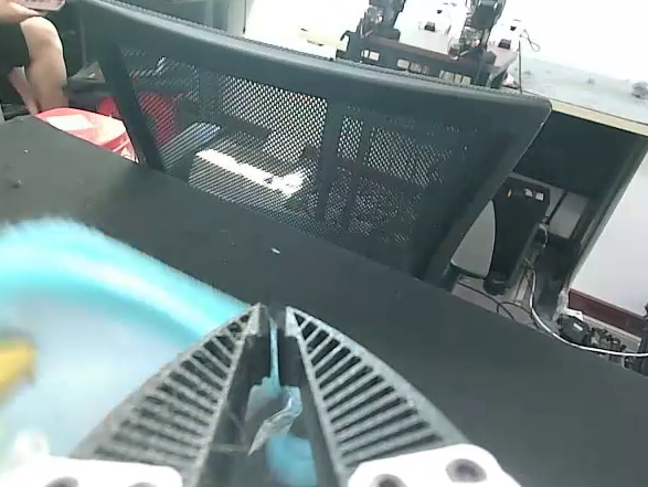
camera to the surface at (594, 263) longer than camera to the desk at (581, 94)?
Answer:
yes
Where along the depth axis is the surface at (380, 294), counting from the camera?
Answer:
I'd say 473 millimetres.
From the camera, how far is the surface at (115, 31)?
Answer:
I'd say 516 millimetres.
